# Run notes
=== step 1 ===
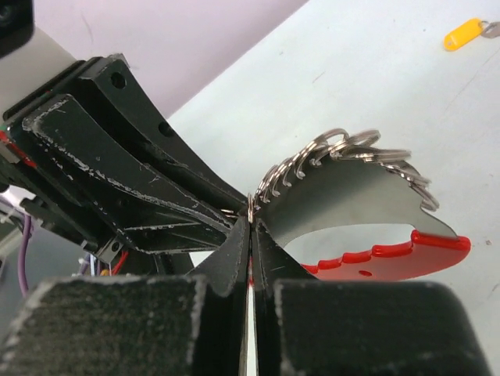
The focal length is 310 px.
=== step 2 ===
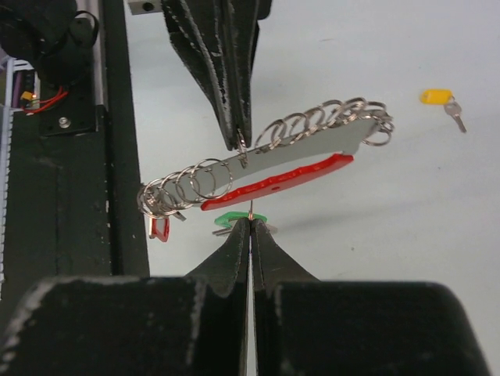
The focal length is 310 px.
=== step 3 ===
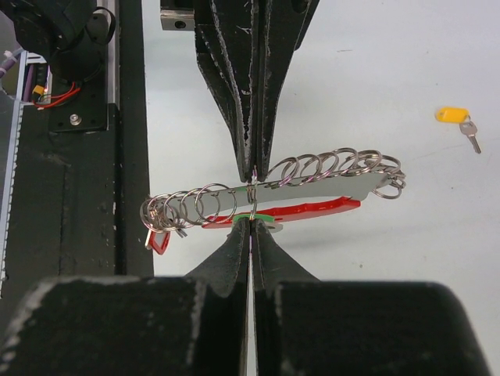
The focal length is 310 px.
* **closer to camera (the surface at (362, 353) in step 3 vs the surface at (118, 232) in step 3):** The surface at (362, 353) in step 3
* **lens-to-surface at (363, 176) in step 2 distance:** 16.4 inches
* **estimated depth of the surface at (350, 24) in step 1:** 20.7 inches
